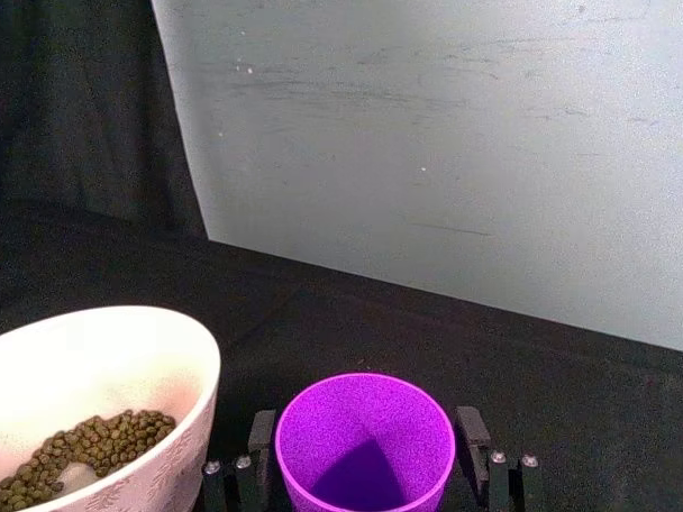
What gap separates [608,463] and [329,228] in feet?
2.033

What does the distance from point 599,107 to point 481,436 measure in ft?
1.795

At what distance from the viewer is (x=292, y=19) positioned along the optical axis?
69.7 cm

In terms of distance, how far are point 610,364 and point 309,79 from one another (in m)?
0.598

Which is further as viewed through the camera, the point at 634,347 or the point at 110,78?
the point at 110,78

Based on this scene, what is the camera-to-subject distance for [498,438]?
0.854 ft

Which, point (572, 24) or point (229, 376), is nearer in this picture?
point (229, 376)

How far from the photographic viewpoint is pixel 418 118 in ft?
2.170

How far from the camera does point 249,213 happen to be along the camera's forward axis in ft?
2.945

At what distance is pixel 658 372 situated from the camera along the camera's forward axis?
0.307m

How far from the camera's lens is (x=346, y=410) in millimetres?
159

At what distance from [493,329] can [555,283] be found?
1.194 ft

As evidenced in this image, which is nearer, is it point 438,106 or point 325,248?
point 438,106

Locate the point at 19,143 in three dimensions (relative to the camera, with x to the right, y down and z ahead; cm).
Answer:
(-55.3, -19.4, 74.7)

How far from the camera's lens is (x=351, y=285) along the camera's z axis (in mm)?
419

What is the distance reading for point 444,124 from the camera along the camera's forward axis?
647 millimetres

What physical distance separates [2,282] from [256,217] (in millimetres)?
482

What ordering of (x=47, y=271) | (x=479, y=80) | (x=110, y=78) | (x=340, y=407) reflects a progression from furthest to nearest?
(x=110, y=78), (x=479, y=80), (x=47, y=271), (x=340, y=407)

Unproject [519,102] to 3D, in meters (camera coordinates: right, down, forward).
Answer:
(0.236, -0.204, 0.590)

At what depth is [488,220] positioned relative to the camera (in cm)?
67.1

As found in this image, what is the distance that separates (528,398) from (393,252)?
0.494 metres

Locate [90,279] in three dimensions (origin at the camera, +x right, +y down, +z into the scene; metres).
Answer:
(-0.266, 0.024, 0.462)

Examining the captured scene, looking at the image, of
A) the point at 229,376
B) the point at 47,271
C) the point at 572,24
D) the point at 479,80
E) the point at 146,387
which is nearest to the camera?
the point at 146,387
